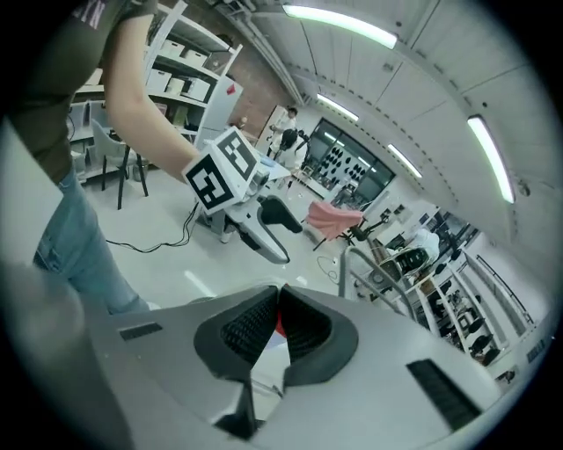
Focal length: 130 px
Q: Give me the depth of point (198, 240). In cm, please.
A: roughly 111.8 centimeters
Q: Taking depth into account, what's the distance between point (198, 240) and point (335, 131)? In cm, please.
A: roughly 549.1 centimeters
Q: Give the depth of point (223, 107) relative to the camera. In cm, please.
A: roughly 163.1 centimeters
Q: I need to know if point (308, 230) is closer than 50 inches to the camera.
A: no
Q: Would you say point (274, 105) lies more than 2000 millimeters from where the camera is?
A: yes
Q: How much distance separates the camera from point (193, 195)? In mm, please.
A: roughly 1490 millimeters
